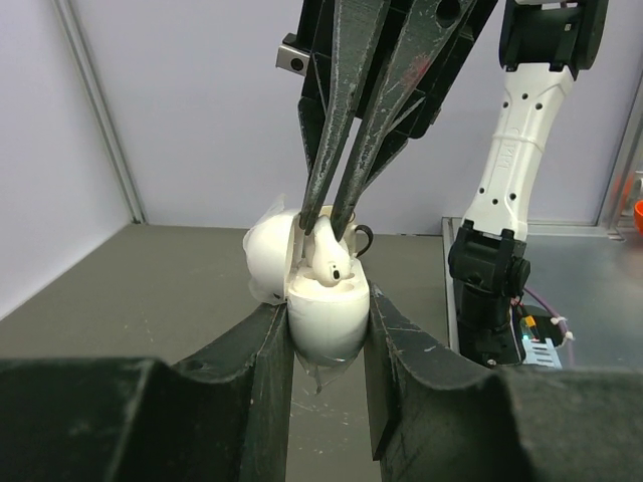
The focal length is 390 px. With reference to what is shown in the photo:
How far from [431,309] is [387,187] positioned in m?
0.317

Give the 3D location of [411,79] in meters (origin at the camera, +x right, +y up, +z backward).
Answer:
(0.028, 0.053, -0.128)

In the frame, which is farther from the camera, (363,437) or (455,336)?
(455,336)

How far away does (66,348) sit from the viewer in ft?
1.861

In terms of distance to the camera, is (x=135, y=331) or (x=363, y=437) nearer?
(x=363, y=437)

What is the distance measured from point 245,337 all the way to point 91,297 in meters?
0.703

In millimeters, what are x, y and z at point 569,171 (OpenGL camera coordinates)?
(457, 133, -733)

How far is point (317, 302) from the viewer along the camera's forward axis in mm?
106

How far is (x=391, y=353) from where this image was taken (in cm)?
8.4

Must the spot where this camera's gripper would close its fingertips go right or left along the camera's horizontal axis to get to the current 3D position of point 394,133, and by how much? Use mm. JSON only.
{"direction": "right", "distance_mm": 30}

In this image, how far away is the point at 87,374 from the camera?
3.4cm

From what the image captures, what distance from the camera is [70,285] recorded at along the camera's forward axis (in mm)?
712

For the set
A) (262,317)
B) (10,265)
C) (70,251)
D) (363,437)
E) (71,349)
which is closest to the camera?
(262,317)

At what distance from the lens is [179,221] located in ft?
3.180

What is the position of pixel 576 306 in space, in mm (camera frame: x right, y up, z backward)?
(364, -95, -567)

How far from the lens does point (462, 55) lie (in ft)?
0.527

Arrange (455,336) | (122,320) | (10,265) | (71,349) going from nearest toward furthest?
1. (455,336)
2. (71,349)
3. (122,320)
4. (10,265)

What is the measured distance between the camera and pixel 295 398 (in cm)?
46.5

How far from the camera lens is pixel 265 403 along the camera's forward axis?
74 mm

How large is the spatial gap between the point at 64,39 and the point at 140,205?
1.220ft

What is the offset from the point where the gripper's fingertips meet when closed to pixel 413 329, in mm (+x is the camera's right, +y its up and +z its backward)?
(21, -3, 50)

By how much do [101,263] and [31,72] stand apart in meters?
0.367

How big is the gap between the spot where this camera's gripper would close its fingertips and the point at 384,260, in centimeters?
56.9

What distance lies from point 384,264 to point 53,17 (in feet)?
2.564

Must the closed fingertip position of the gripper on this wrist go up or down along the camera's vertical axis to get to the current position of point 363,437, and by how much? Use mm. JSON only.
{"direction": "down", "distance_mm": 190}

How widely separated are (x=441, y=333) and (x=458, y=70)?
436 millimetres

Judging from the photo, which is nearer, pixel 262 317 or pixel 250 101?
pixel 262 317
